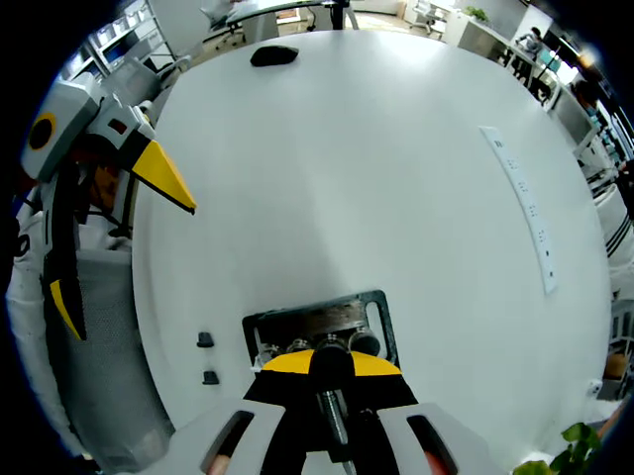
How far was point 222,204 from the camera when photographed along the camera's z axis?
0.21 metres

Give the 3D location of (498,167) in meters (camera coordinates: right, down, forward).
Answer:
(0.266, -0.131, 0.225)

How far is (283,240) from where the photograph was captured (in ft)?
0.67

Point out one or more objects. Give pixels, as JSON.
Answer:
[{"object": "held stopper", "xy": [332, 363]}]

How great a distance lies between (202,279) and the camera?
196 mm

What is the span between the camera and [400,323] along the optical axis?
18.5 centimetres

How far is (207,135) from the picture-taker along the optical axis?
0.24 meters

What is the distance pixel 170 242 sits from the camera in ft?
0.67

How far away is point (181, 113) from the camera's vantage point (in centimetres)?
25.6

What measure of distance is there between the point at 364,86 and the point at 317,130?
133 millimetres

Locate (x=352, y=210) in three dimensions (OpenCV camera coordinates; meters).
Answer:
(0.025, -0.043, 0.209)

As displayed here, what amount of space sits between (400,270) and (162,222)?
292mm

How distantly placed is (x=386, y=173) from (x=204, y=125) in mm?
282

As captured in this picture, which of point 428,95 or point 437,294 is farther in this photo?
point 428,95

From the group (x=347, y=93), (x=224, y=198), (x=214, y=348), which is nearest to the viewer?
(x=214, y=348)

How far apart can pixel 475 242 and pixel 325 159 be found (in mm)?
199

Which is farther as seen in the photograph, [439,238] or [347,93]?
[347,93]

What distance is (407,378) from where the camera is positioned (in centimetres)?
17.3
